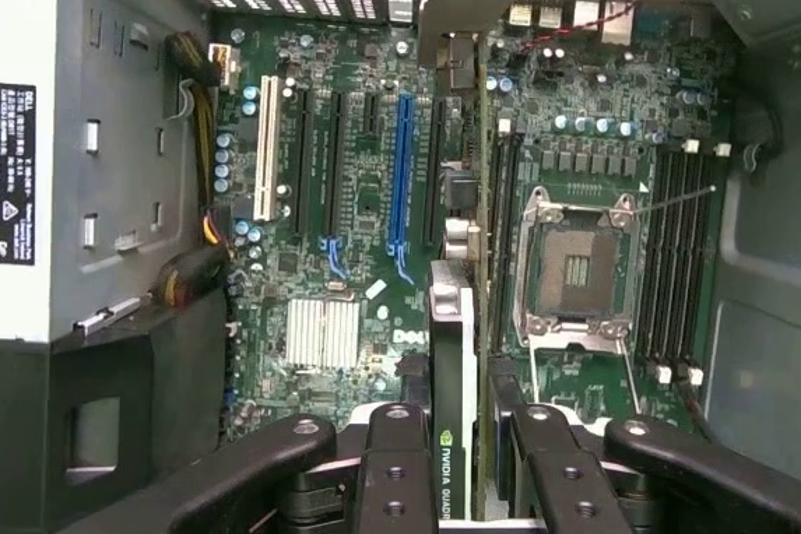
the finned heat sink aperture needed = 5 cm
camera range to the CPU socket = 35 cm
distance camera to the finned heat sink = 35 cm
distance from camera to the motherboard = 34 cm
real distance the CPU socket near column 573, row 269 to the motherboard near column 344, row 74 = 19 cm
